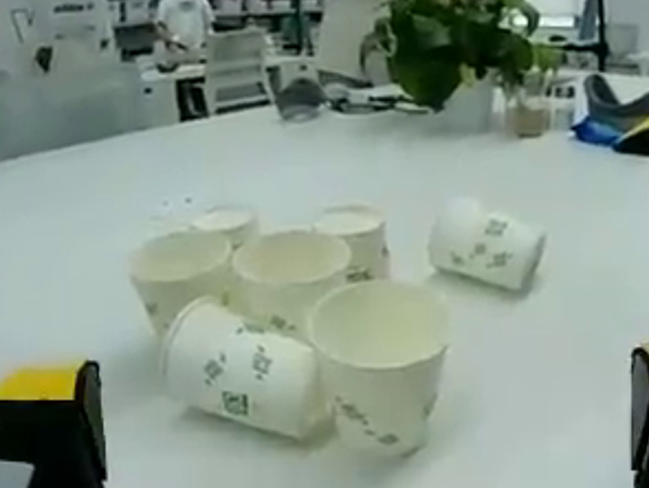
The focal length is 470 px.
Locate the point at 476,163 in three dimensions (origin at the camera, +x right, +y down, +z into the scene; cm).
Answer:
(24.0, -12.2, 69.9)

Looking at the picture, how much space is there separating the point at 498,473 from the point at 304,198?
0.466 m

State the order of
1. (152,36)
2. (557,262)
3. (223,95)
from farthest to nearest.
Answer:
(152,36)
(223,95)
(557,262)

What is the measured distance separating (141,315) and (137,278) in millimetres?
128

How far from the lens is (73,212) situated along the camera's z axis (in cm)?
63.0

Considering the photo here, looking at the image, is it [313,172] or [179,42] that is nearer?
[313,172]

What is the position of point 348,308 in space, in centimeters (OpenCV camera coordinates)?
(1.3, 3.6, 25.7)

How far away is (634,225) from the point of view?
0.445 m

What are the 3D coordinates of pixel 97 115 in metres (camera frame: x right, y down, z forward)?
(-0.604, -0.309, 1.090)

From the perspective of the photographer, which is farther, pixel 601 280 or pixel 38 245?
pixel 38 245

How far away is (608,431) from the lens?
0.742 ft

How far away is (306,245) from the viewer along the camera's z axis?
314 millimetres

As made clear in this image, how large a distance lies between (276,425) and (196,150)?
2.523 feet

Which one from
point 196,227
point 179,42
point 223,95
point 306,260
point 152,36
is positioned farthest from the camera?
point 152,36

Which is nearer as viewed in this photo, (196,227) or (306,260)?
(306,260)

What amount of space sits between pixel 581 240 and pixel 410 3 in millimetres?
610

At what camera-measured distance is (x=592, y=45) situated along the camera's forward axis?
1857 millimetres

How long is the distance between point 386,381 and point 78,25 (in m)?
2.474

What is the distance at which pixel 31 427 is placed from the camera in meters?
0.076

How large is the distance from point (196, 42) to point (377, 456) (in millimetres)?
4198

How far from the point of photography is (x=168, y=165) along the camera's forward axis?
831 mm

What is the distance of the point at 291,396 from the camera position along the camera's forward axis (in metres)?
0.240

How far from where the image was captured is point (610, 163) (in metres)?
0.632
